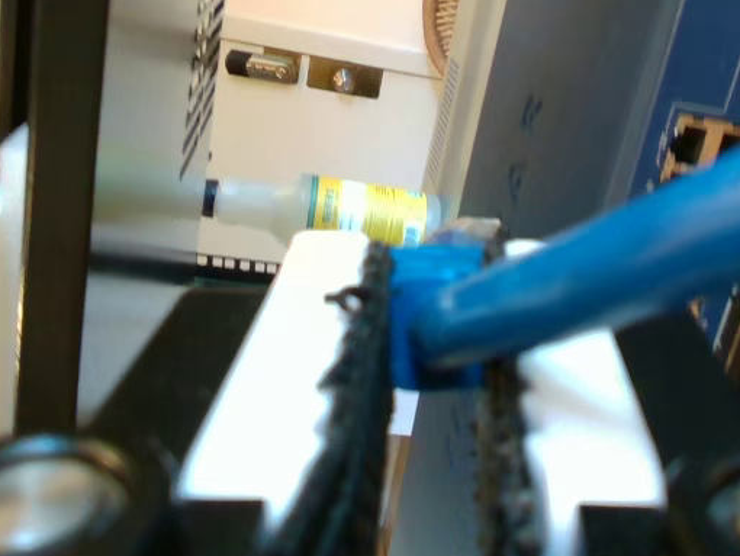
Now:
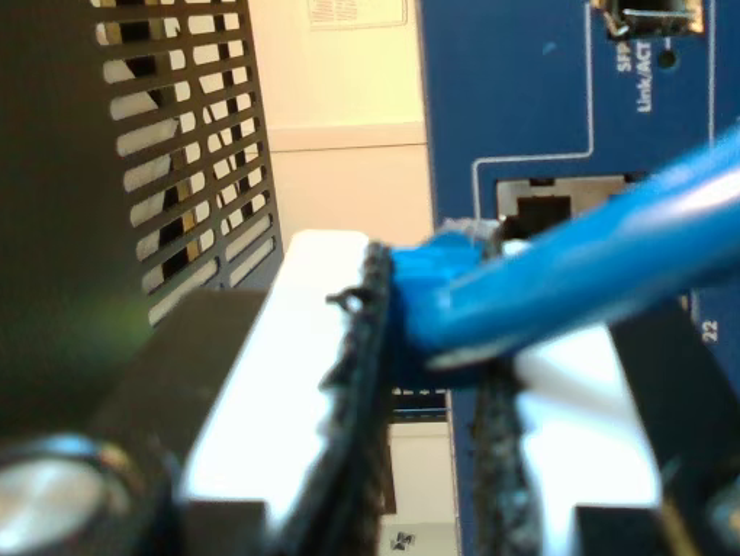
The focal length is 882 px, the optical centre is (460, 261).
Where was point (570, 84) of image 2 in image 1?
[726, 80]
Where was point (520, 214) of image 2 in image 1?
[683, 135]
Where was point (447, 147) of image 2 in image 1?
[664, 95]
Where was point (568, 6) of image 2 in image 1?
[735, 48]
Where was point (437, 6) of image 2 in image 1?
[684, 31]
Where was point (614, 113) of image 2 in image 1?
[739, 97]
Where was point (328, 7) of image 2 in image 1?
out of view
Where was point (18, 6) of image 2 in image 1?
out of view
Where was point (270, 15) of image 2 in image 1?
out of view
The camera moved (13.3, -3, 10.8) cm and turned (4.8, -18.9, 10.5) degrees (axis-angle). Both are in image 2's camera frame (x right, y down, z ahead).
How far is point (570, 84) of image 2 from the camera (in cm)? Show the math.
In image 1: (726, 80)
Lens distortion: small
With the camera's turn undone = (726, 80) rotated by (-4.8, 18.9, -10.5) degrees = (1043, 51)
Parallax in x = 1043 - 570 = 473 px
Pixels from centre = 1043 - 460 = 583 px
Depth = (focal length * move right - pixels from centre * move ahead) / parallax = (882 * 13.3 - 583 * 10.8) / 473 = (11730.6 - 6296.4) / 473 = 5434.2 / 473 = 11.5 cm
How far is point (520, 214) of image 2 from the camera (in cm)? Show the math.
In image 1: (683, 135)
Lens distortion: small
With the camera's turn undone = (683, 135) rotated by (-4.8, 18.9, -10.5) degrees = (1002, 124)
Parallax in x = 1002 - 520 = 482 px
Pixels from centre = 1002 - 460 = 542 px
Depth = (focal length * move right - pixels from centre * move ahead) / parallax = (882 * 13.3 - 542 * 10.8) / 482 = (11730.6 - 5853.6) / 482 = 5877 / 482 = 12.2 cm
